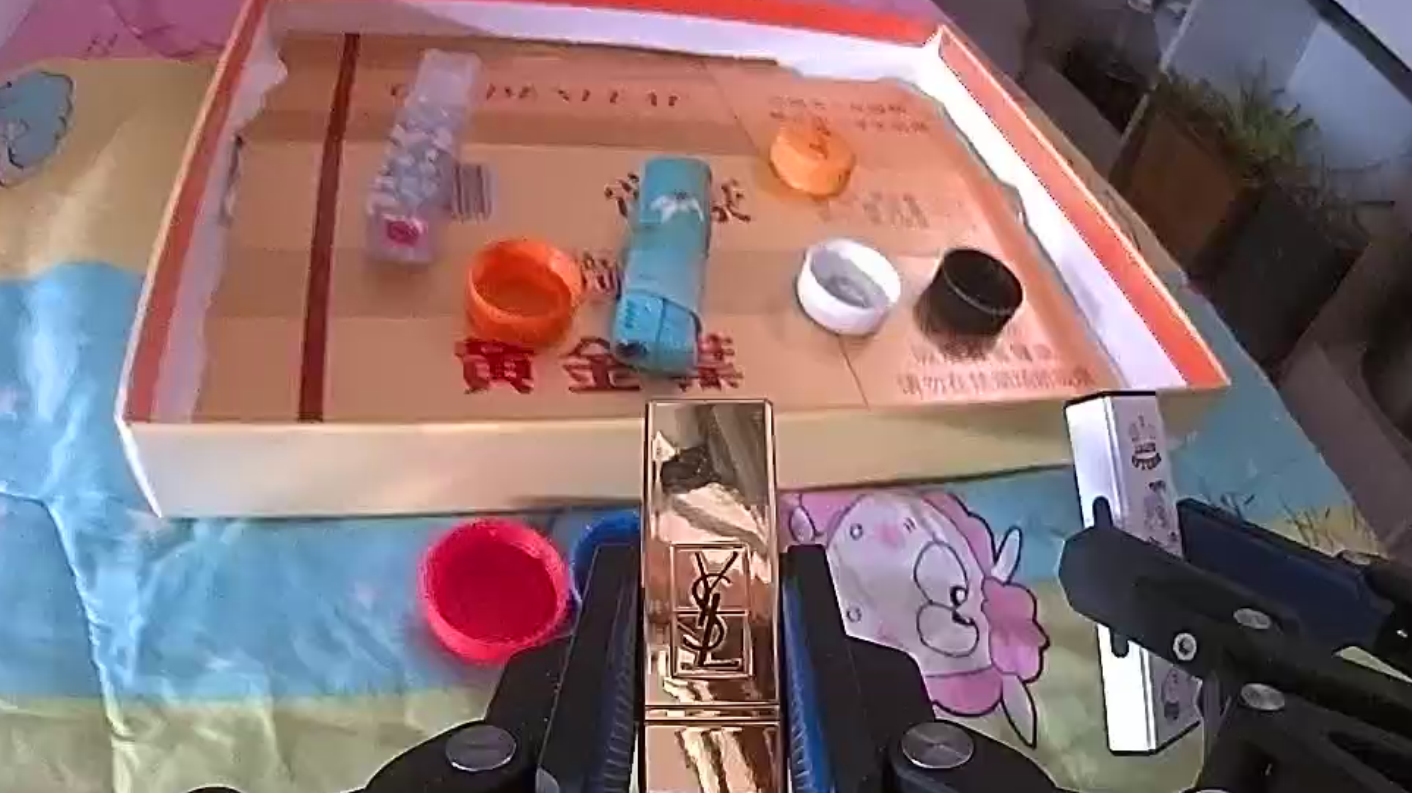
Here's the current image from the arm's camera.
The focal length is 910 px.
direction to move the cardboard tray at 383,469 to reach the white cap at 848,288, left or right: right
From the camera's view, relative to the cardboard tray at 383,469, the gold case at 708,592 is on the right.
Camera depth of the gold case at 708,592 relative to the blue tube: closer.
The side of the image the blue tube must move toward to reach the cardboard tray at 383,469 is the left.
In the frame, the white cap at 848,288 relative to the red cap at 494,589 is on the right.
Pushing the black cap at 971,295 to the cardboard tray at 383,469 moves it, in depth from the camera, closer
Along the camera's depth axis, the gold case at 708,592 relative to the white cap at 848,288 is closer.
Horizontal move in the image needed to bring the black cap at 971,295 to the red cap at 494,589: left.
